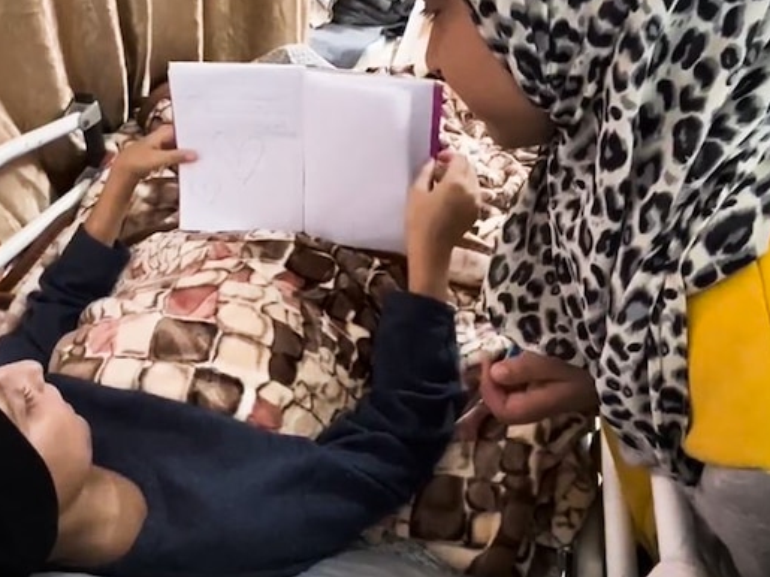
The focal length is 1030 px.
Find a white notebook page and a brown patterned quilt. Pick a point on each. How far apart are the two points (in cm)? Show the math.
White notebook page: pixel (362, 156), depth ≈ 115.4 cm
Brown patterned quilt: pixel (317, 355), depth ≈ 114.3 cm
Gap across the image ≈ 22.8 cm
Depth gap = 115.4 - 114.3 = 1.1 cm
Distance = sqrt(gap across the image^2 + depth gap^2) = sqrt(22.8^2 + 1.1^2) = 22.8 cm
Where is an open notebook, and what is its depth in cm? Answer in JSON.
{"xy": [301, 150], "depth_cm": 122.6}
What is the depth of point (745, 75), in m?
0.762
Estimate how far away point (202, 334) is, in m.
1.124
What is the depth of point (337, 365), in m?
1.151
